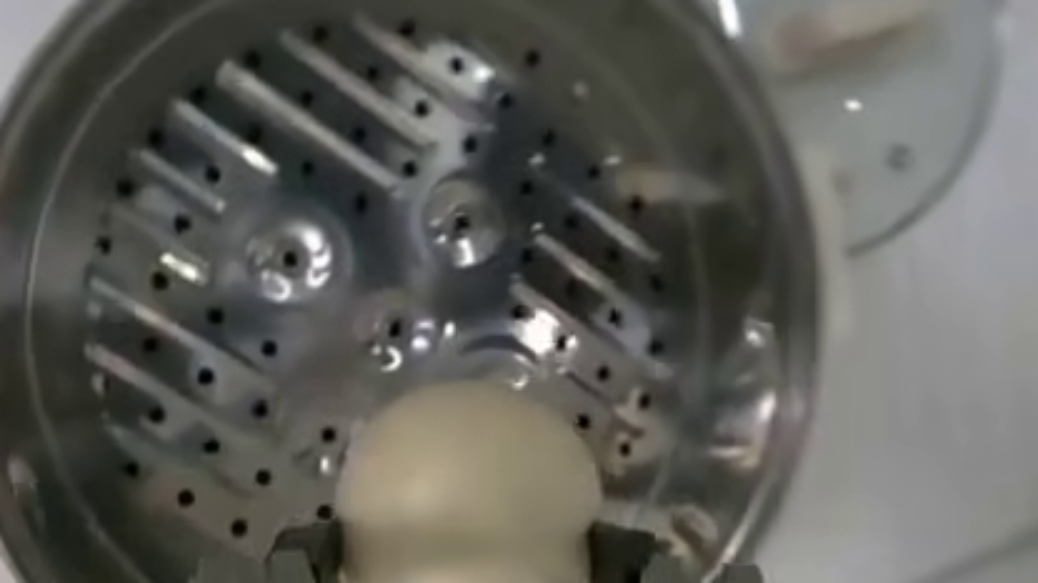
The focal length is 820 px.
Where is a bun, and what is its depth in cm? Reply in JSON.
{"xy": [471, 504], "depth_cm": 22.1}
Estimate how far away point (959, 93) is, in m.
0.55
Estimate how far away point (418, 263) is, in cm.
33.5
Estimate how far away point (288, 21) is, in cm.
31.1
